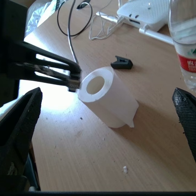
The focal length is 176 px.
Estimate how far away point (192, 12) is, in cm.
20.1
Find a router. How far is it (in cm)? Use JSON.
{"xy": [150, 15], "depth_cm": 44.4}
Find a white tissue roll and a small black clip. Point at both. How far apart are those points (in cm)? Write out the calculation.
White tissue roll: at (106, 98), depth ~ 29.3 cm
Small black clip: at (121, 62), depth ~ 42.1 cm
Offset across the image ~ 9.6 cm
Depth offset = 42.1 - 29.3 = 12.8 cm
Total distance = sqrt(offset across the image**2 + depth offset**2) = sqrt(9.6**2 + 12.8**2) = 16.0 cm
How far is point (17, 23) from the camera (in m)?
0.188
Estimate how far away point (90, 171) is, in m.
0.317
